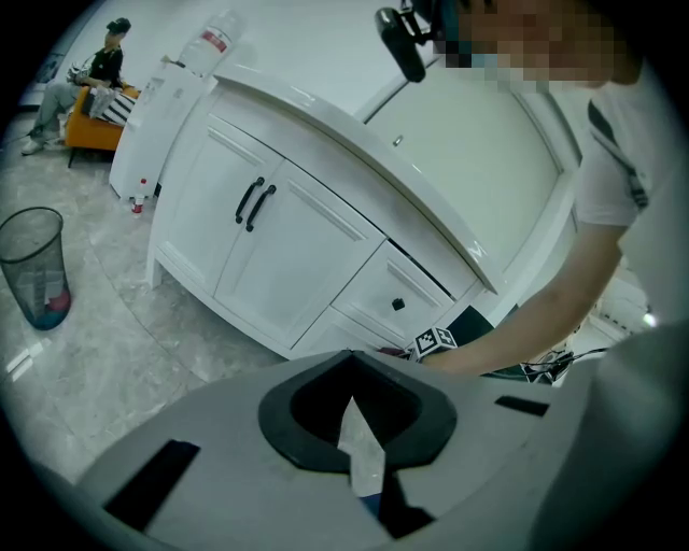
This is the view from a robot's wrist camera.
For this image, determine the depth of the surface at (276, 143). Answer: The surface at (276, 143) appears at a camera distance of 282 millimeters.
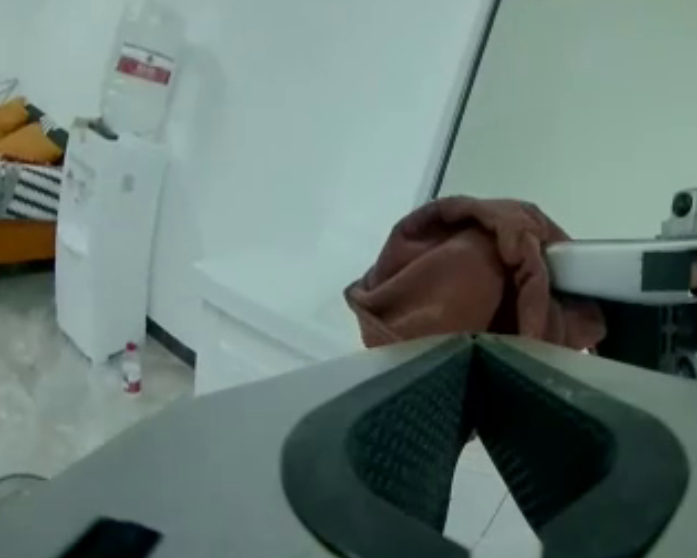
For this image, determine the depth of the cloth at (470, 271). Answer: The cloth at (470, 271) appears at a camera distance of 143 millimeters.
